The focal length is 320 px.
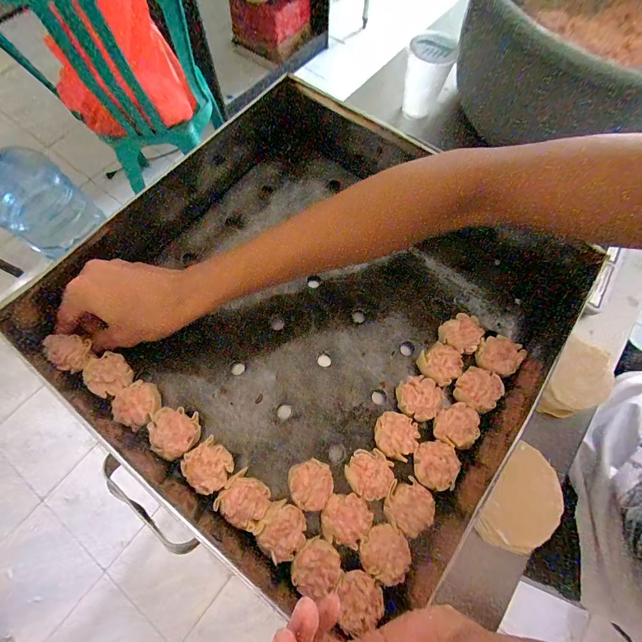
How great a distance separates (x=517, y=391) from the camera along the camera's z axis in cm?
31.1

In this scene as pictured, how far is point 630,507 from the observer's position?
1.086 ft

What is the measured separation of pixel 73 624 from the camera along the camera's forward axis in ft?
3.258

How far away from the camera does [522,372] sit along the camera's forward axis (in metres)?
0.312

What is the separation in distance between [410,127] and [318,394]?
49.8 cm

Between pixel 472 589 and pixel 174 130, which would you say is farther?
pixel 174 130

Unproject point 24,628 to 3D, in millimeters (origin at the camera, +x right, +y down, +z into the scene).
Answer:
(-881, 912, 945)

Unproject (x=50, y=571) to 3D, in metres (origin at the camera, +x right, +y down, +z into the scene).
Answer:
(-0.877, 0.812, 1.032)

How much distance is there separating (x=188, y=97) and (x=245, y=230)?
0.921 m

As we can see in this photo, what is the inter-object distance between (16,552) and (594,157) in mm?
1653

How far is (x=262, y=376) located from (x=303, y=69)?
2.505 metres

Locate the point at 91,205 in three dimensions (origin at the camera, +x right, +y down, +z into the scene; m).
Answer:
(-0.948, -0.477, 1.314)

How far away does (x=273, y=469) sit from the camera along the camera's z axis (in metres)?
0.305

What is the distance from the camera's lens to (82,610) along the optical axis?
1.017 m

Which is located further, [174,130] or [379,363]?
[174,130]

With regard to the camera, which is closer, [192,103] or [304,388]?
[304,388]

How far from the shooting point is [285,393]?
0.336m

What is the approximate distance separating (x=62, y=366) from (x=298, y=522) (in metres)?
0.266

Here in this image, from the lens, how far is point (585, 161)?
24.1 centimetres

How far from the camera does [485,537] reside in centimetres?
29.8

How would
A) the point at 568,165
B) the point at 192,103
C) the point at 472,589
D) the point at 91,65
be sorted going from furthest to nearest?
the point at 192,103, the point at 91,65, the point at 472,589, the point at 568,165

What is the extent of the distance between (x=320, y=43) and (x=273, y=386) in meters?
2.731

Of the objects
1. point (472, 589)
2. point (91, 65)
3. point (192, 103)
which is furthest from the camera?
point (192, 103)
